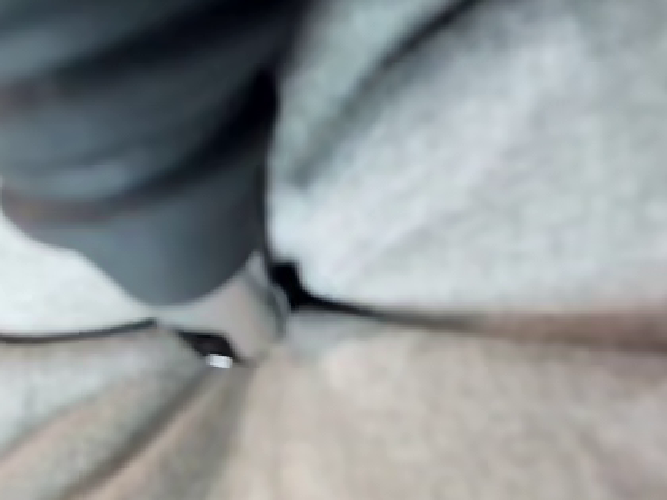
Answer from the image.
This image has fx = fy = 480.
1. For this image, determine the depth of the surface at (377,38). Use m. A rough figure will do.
0.07 metres.
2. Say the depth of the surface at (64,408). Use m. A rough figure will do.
0.09 metres.
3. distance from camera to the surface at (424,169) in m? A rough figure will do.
0.07 metres.
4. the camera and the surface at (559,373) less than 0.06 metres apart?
No.
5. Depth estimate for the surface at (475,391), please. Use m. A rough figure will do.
0.08 metres.
